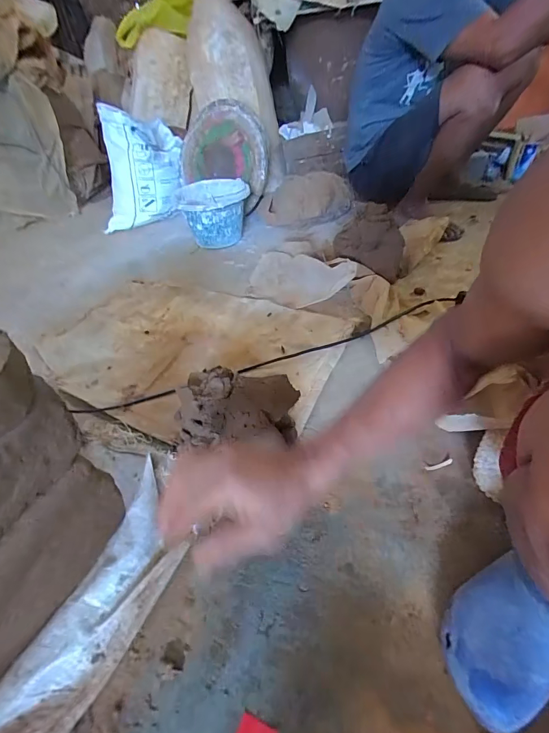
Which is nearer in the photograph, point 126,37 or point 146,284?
point 146,284

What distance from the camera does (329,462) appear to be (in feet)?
1.200

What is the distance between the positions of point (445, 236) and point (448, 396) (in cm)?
89.5

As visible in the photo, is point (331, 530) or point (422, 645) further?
point (331, 530)

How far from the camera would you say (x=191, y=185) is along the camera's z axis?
1.247 meters

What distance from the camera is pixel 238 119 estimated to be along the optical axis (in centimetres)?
122.9

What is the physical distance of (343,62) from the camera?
134.3 cm

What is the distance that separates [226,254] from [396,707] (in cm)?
110.2

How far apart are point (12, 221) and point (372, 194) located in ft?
4.960

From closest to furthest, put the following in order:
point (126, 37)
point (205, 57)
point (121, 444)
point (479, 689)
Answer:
point (479, 689)
point (121, 444)
point (205, 57)
point (126, 37)

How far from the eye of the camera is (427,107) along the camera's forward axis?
3.410 feet

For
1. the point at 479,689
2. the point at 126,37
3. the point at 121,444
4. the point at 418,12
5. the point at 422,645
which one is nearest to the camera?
the point at 479,689

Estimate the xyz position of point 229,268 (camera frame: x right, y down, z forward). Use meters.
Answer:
(-0.139, -0.299, 1.110)

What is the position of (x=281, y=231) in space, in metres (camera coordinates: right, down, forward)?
(0.025, -0.471, 1.266)

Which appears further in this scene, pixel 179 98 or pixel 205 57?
pixel 179 98

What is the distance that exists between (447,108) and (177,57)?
126.0cm

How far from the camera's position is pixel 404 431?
39.4 centimetres

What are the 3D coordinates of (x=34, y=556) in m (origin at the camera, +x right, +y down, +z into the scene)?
(-0.278, 0.220, 0.421)

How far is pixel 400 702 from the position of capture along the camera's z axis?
0.395 m

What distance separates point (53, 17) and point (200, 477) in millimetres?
2206

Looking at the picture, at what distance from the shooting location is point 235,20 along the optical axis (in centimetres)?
132.3

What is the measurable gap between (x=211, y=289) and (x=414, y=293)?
0.543m

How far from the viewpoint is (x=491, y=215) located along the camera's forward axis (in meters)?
1.193
